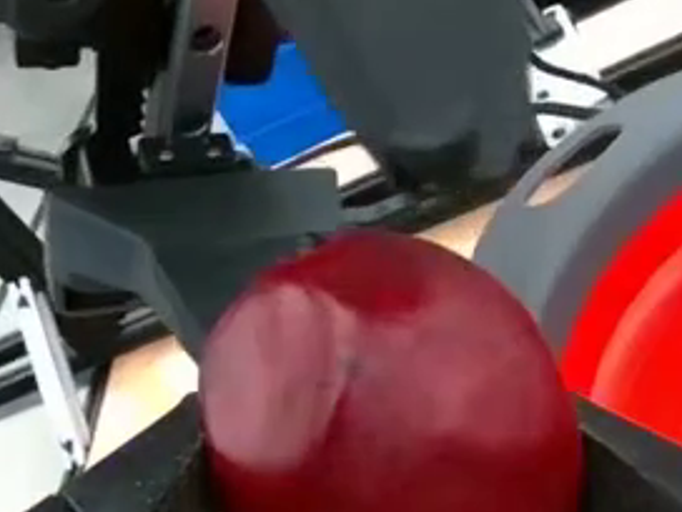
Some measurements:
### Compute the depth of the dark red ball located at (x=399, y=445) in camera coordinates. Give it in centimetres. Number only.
7.9

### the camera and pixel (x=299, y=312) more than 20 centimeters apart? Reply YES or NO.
NO

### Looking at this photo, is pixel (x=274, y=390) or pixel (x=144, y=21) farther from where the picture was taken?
pixel (x=144, y=21)

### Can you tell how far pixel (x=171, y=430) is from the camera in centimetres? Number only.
8.9

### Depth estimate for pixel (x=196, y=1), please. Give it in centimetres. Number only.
14.6

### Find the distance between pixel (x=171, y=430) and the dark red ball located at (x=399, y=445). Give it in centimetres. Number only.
2.7

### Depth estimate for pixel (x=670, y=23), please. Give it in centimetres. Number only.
62.8

